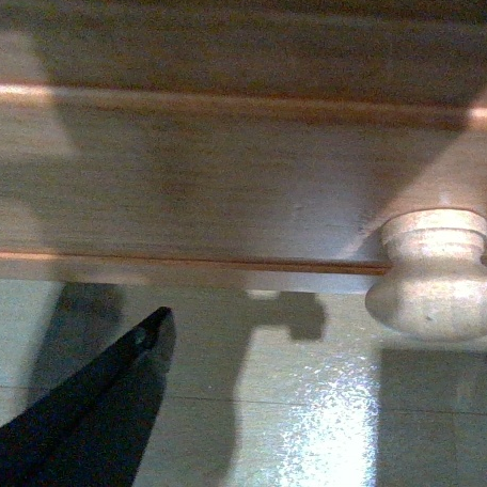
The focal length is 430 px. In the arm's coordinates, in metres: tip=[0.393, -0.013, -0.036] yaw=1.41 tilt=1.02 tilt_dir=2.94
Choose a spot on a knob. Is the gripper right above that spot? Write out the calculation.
Knob: pixel (442, 277)
Where the gripper would land: (272, 432)
Offset right in the picture ~ 0.016 m
Offset up in the picture ~ 0.003 m
Picture right, in the arm's axes = (cos(yaw), sin(yaw)) = (cos(1.41), sin(1.41)) = (0.160, 0.987)
Picture up, in the arm's axes = (-sin(yaw), cos(yaw)) = (-0.987, 0.160)
Move = offset right * picture right + offset up * picture up = 0.016 * (0.160, 0.987) + 0.003 * (-0.987, 0.160) = (0.000, 0.016) m
New position = tip + move = (0.393, -0.013) + (0.000, 0.016) = (0.393, 0.003) m
Length of the move = sqrt(0.000**2 + 0.016**2) = 0.016 m
Lined up (within 0.02 m)? 0.016 < 0.02, so yes
